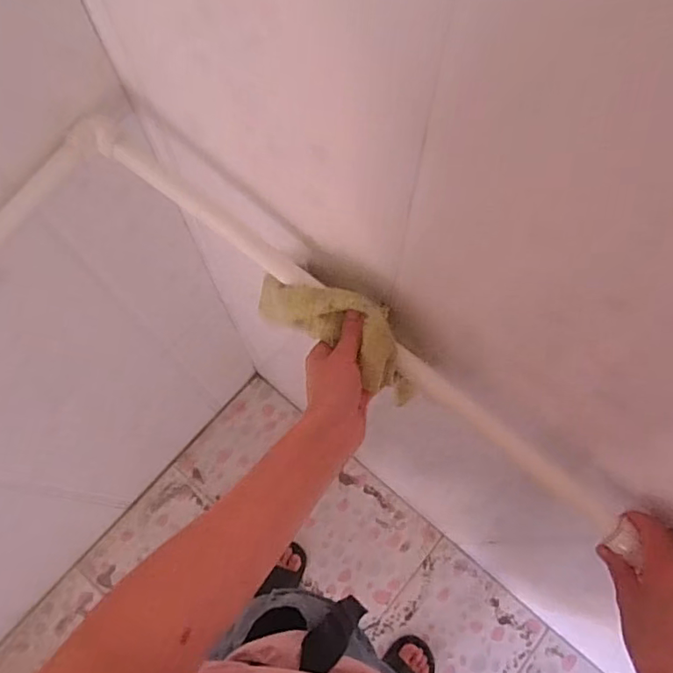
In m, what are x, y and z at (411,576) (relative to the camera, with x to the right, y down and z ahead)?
(0.171, 0.541, 1.209)

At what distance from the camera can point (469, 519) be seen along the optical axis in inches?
48.48

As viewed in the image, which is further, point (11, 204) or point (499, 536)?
point (499, 536)

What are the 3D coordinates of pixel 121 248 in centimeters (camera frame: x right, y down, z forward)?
(-27.0, -10.9, 70.4)

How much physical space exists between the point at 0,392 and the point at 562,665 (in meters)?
1.177

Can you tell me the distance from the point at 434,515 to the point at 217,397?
58.0 cm

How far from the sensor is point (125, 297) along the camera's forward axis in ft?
2.571

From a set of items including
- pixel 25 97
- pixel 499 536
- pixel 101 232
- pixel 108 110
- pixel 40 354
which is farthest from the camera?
pixel 499 536

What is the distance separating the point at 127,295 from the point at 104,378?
171mm

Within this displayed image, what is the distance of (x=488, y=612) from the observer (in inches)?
46.35

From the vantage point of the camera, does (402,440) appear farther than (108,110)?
Yes

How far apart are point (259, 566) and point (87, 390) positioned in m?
0.600

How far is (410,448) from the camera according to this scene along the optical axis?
1266 millimetres

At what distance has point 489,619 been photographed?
117.2cm

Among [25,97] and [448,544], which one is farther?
[448,544]

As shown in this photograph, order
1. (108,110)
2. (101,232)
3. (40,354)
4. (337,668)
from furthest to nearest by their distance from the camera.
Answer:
(40,354) → (101,232) → (108,110) → (337,668)

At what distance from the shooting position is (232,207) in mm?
556

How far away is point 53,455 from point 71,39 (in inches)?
24.78

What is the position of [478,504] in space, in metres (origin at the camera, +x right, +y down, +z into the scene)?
(0.326, 0.387, 1.235)

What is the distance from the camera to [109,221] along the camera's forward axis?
2.129ft

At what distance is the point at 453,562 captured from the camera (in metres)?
1.209

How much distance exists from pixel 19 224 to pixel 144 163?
0.133 m

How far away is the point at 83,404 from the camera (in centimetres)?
87.0
